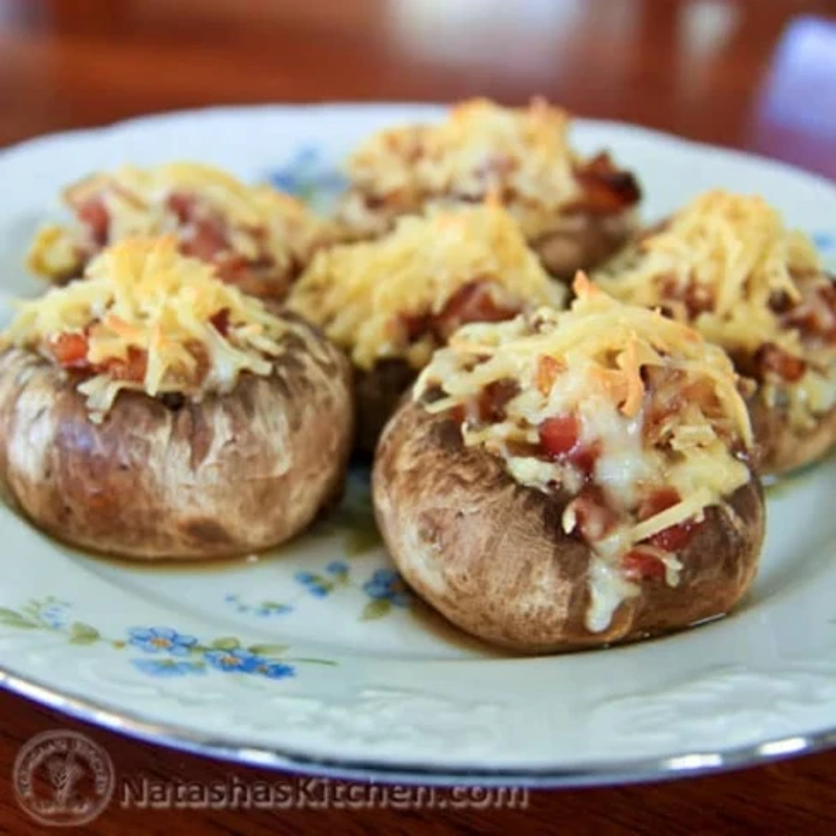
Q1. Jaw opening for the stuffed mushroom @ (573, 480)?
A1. approximately 5.0 centimetres

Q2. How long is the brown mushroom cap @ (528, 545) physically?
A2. approximately 4.9 centimetres

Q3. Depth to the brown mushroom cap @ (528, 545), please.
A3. approximately 26.3 centimetres

